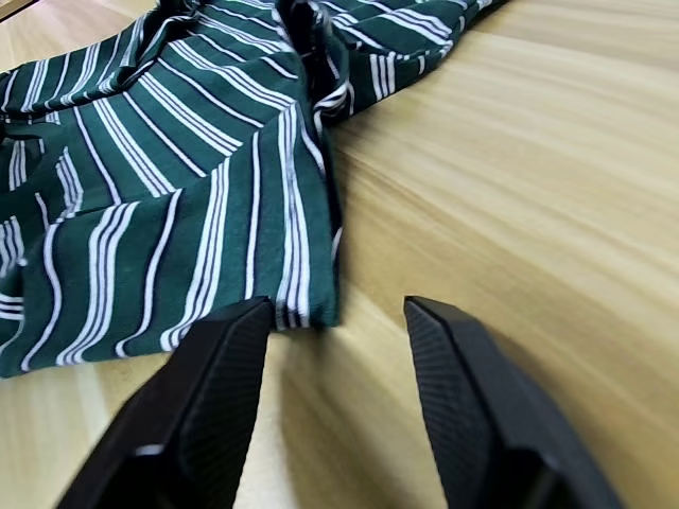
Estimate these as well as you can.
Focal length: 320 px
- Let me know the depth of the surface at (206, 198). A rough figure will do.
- 14 cm
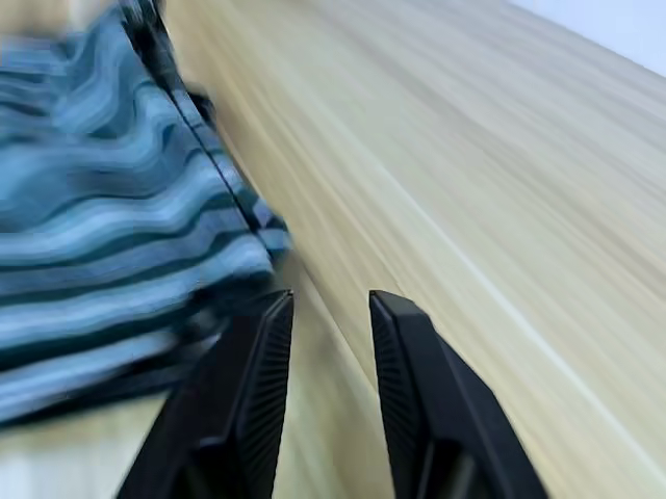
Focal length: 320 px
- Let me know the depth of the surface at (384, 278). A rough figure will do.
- 15 cm
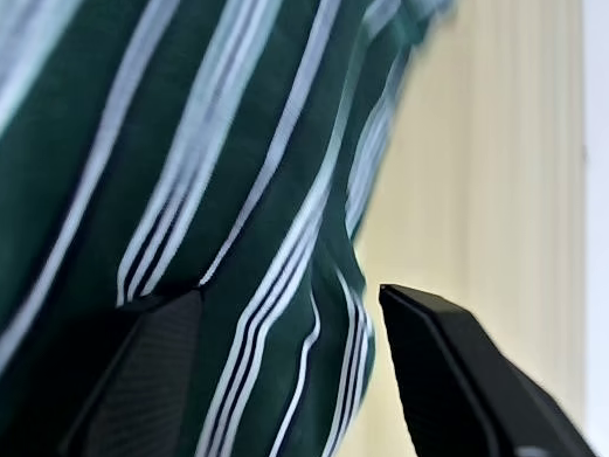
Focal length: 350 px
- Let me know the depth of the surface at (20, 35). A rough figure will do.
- 7 cm
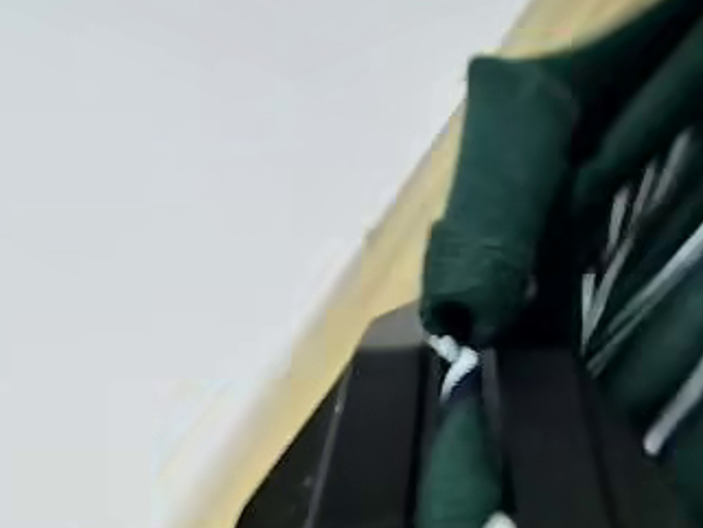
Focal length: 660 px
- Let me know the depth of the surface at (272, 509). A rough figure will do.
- 6 cm
